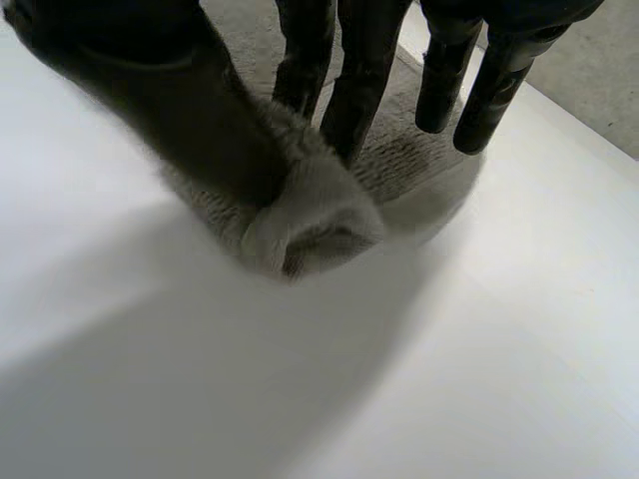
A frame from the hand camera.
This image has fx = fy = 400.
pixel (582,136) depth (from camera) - 19.5in
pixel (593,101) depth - 22.0in
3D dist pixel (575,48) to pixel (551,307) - 17.9in
